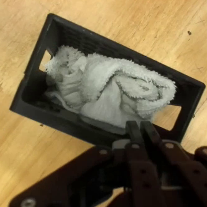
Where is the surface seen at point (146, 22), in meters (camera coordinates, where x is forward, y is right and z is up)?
(0.308, 0.058, 0.109)

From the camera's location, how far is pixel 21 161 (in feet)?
0.99

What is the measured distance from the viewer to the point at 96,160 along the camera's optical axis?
11.3cm

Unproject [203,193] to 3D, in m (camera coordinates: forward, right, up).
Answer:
(0.084, 0.037, -0.033)

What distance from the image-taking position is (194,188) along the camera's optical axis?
0.09m

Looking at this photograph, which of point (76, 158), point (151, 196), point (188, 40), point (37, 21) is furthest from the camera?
point (188, 40)

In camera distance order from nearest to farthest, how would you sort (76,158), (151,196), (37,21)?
(151,196) → (76,158) → (37,21)

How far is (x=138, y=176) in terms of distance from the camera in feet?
0.31

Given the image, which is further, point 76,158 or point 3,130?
point 3,130

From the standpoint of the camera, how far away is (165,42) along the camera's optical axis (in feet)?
1.02

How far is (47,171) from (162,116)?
0.579 feet

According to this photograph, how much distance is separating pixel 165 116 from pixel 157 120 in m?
0.01

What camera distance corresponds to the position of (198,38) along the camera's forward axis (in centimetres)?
31.7

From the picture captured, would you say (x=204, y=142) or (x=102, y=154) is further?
(x=204, y=142)

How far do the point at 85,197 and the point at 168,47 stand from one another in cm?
25.5

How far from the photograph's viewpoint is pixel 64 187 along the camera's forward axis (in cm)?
9.3

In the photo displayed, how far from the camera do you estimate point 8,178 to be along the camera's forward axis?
0.30 m

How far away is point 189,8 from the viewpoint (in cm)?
31.2

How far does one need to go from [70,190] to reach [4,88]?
0.24m

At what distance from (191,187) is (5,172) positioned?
0.28 metres

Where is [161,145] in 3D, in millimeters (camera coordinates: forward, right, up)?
(130, 33, -24)

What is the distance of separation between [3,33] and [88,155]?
240 mm

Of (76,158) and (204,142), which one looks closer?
(76,158)
